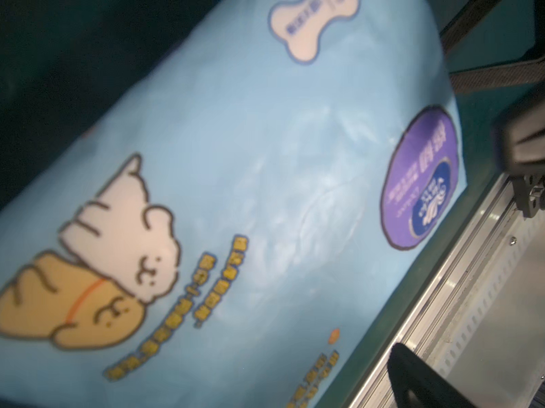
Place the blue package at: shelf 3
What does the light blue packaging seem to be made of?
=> Shiny, flexible plastic
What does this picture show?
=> A light blue plastic package printed with cartoon animals, a purple oval and yellow lettering lies on a dark green surface beside a silver metal rail.
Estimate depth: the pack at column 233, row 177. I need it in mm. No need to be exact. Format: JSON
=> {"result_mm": 49}
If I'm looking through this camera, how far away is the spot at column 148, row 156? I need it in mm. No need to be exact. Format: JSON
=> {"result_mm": 45}
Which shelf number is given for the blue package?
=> Shelf 3
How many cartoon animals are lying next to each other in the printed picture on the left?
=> There are two cartoon animals.
